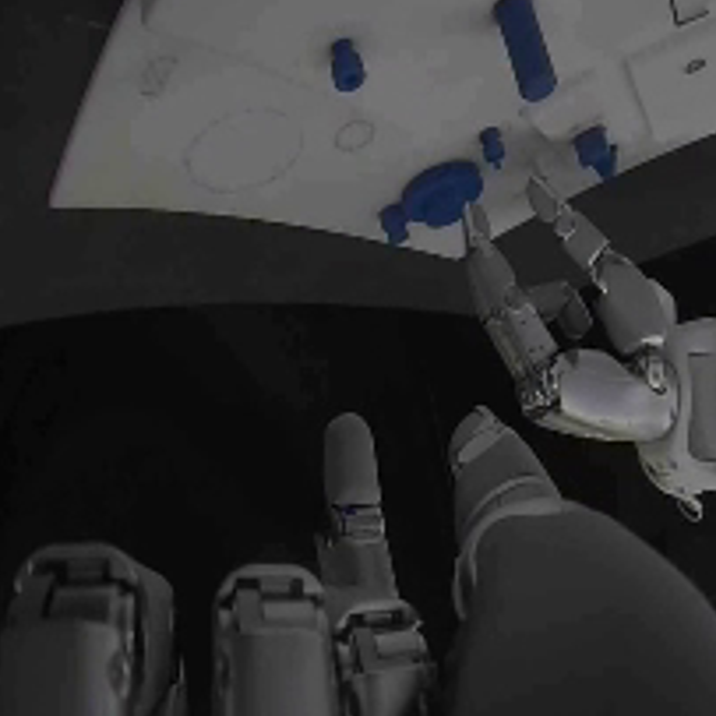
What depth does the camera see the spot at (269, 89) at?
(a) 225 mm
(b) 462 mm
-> a
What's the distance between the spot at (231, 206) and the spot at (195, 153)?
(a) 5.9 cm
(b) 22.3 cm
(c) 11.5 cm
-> a
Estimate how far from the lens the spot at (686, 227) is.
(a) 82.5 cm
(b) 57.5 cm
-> b
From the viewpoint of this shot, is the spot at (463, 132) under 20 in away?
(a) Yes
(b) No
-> a
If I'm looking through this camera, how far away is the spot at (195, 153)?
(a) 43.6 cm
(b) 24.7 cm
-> b
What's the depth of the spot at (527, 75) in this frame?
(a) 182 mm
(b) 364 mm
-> a
